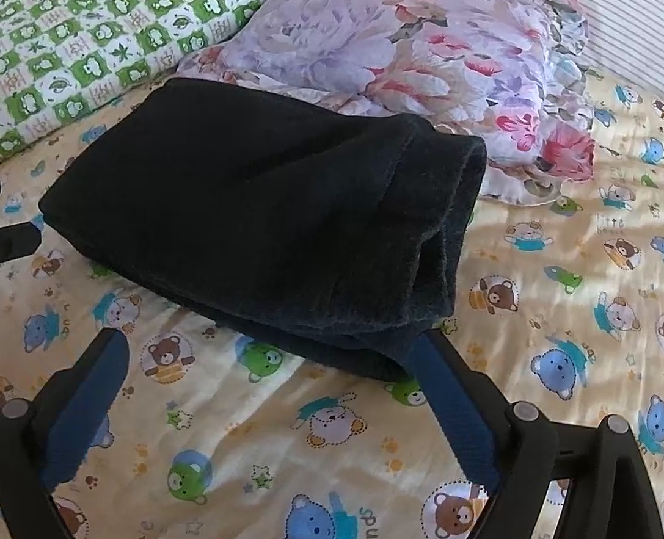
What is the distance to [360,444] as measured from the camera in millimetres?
154

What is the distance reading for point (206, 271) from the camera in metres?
0.172

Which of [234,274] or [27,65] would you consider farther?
[27,65]

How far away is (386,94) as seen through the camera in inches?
12.10

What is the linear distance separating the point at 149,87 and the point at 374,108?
0.302 meters

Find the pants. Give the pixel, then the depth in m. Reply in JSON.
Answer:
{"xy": [274, 215], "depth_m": 0.175}

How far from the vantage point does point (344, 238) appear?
16.2 centimetres

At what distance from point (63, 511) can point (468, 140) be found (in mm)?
272

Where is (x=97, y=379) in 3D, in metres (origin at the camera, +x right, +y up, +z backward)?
(-0.059, -0.030, -0.080)

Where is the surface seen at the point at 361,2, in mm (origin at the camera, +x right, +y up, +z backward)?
(41, 267, -311)

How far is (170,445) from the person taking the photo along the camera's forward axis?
157 mm

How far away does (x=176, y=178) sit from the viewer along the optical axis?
0.191 meters

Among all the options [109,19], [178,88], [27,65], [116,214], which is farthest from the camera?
[109,19]

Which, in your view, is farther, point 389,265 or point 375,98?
point 375,98

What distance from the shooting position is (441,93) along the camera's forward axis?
0.935 feet

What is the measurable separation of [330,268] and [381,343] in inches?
1.70

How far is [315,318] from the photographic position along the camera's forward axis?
15.6 centimetres

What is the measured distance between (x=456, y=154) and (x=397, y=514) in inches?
6.12
